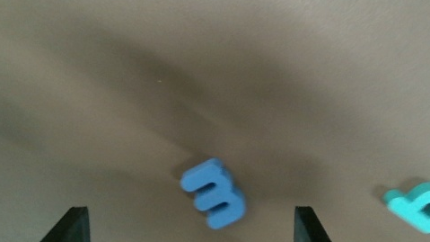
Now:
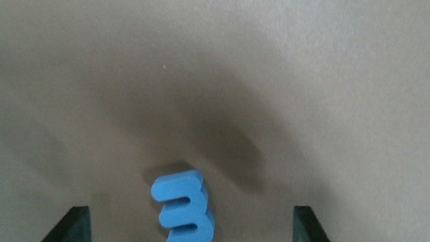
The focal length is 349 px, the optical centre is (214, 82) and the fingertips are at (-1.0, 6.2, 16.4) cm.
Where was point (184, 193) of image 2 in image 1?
[209, 180]
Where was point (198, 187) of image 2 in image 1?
[219, 172]
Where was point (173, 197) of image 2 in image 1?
[201, 185]
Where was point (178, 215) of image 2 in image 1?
[210, 199]
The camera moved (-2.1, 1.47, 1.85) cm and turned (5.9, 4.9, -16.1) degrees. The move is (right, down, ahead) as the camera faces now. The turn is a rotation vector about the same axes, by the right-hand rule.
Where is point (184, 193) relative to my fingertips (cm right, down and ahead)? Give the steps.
Same point in image 1: (209, 180)
Lens distortion: small
Corrected for the turn = (209, 180) rotated by (-5.9, -4.9, 16.1) degrees = (145, 211)
Parallax in x = 145 - 184 = -39 px
Pixels from centre = 145 - 214 = -69 px
Depth = (focal length × move right - pixels from centre × move ahead) / parallax = (349 × (-2.1) - (-69) × 1.85) / (-39) = (-732.9 - (-127.65)) / (-39) = -605.25 / (-39) = 15.5 cm
Right of the camera = (x - centre x) × depth / focal length = (184 - 214) × 15.5 / 349 = -1.3 cm
Down from the camera = (y - centre y) × depth / focal length = (193 - 82) × 15.5 / 349 = 4.9 cm
From the fingertips = (right, down, depth) - fingertips = (-1.3, 4.9, 15.5) - (-1.0, 6.2, 16.4) = (-0.3, -1.3, -0.9) cm
Would the fingertips close on that exact spot? maybe
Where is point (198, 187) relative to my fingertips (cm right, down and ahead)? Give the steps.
Same point in image 1: (219, 172)
Lens distortion: small
Corrected for the turn = (219, 172) rotated by (-5.9, -4.9, 16.1) degrees = (158, 205)
Parallax in x = 158 - 198 = -40 px
Pixels from centre = 158 - 214 = -56 px
Depth = (focal length × move right - pixels from centre × move ahead) / parallax = (349 × (-2.1) - (-56) × 1.85) / (-40) = (-732.9 - (-103.6)) / (-40) = -629.3 / (-40) = 15.7 cm
Right of the camera = (x - centre x) × depth / focal length = (198 - 214) × 15.7 / 349 = -0.7 cm
Down from the camera = (y - centre y) × depth / focal length = (187 - 82) × 15.7 / 349 = 4.7 cm
From the fingertips = (right, down, depth) - fingertips = (-0.7, 4.7, 15.7) - (-1.0, 6.2, 16.4) = (0.3, -1.5, -0.7) cm
Would the fingertips close on that exact spot? maybe
